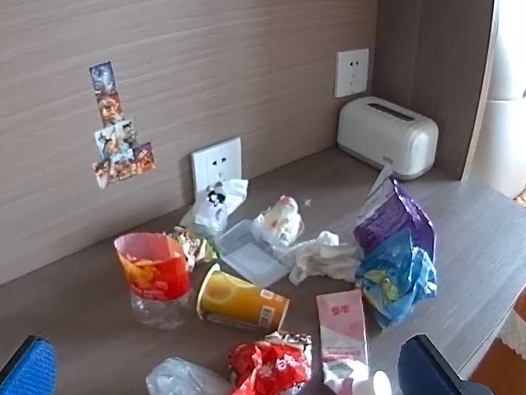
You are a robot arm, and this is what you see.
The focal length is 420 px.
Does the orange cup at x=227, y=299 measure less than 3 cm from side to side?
no
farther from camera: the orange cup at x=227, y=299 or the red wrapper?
the orange cup
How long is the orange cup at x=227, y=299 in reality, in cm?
about 9.2 cm
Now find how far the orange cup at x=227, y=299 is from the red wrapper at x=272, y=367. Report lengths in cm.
about 10.5 cm
